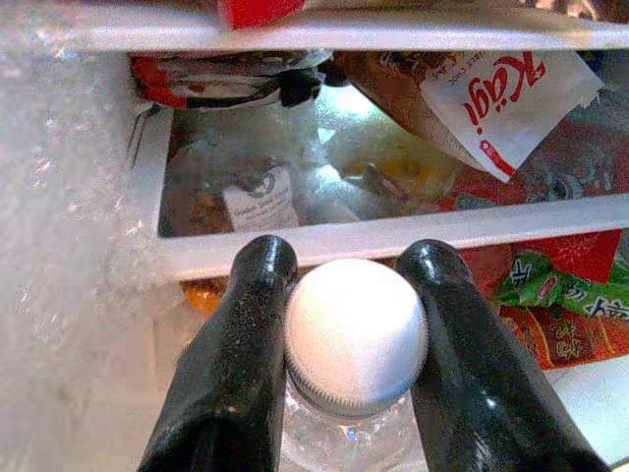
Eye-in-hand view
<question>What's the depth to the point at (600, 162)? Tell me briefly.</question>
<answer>Depth: 456 mm.</answer>
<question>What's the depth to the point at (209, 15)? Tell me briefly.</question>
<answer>Depth: 169 mm.</answer>
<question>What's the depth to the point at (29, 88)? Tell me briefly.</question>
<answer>Depth: 157 mm.</answer>
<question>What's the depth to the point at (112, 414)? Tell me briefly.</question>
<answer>Depth: 266 mm.</answer>
